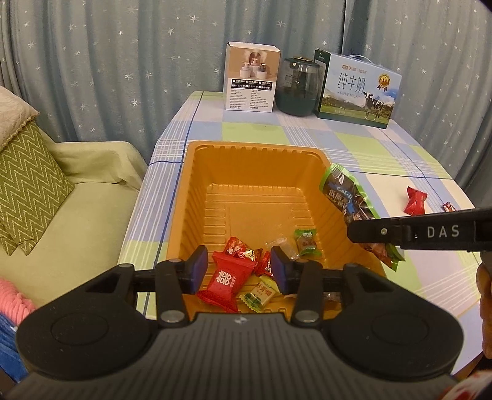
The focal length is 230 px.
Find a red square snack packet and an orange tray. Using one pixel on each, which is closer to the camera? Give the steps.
Red square snack packet: pixel (234, 247), depth ≈ 26.1 cm
Orange tray: pixel (251, 192), depth ≈ 36.1 cm
Comparison: 26.1 < 36.1
Closer to the camera: red square snack packet
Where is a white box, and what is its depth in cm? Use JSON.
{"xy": [251, 64], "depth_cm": 52.5}
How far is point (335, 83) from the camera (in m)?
0.560
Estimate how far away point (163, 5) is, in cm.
54.9
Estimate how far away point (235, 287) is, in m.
0.218
